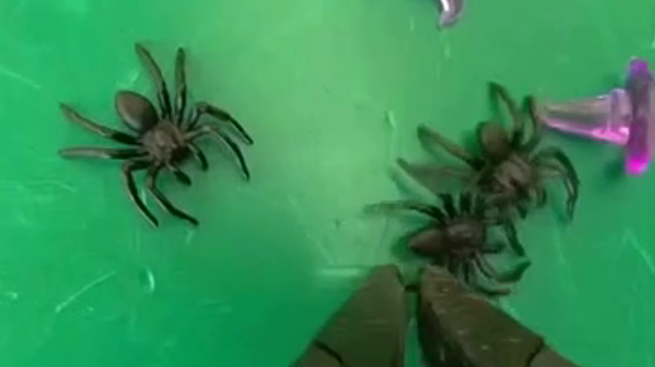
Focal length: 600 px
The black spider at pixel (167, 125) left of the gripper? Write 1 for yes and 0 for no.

1

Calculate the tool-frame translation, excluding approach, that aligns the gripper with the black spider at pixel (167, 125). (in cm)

left 4, up 3

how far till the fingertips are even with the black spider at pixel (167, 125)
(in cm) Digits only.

1

